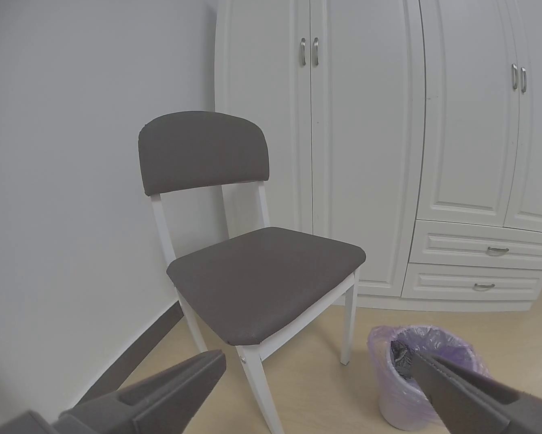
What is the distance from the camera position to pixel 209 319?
0.298 m

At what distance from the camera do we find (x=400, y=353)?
36.1cm

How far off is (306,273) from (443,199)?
2.045 ft

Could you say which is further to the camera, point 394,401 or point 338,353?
point 338,353

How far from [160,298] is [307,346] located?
649 mm

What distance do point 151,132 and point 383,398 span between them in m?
0.839

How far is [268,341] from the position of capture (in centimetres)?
30.2

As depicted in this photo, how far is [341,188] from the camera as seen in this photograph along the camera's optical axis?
750 millimetres

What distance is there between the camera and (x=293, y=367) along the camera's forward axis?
605 millimetres

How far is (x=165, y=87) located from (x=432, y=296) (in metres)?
1.472

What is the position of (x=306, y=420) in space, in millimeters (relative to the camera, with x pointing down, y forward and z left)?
(559, 411, -71)

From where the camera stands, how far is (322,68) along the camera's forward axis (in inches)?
26.11

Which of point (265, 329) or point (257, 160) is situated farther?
point (257, 160)

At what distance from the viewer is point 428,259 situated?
676 millimetres

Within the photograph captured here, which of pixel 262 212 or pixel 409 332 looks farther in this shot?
pixel 262 212

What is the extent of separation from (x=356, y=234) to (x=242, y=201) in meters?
0.492

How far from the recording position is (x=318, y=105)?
704 millimetres

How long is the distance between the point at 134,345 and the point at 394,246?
1.095 meters

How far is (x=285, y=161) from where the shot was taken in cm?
80.4

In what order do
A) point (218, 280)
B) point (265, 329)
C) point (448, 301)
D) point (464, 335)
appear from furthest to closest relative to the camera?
point (448, 301) → point (464, 335) → point (218, 280) → point (265, 329)

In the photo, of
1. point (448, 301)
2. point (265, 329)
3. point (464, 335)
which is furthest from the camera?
point (448, 301)

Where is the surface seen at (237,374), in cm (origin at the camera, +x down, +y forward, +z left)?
(52.7, 60.4, 13.9)

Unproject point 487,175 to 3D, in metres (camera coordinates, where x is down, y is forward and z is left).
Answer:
(-0.192, 0.517, -0.769)
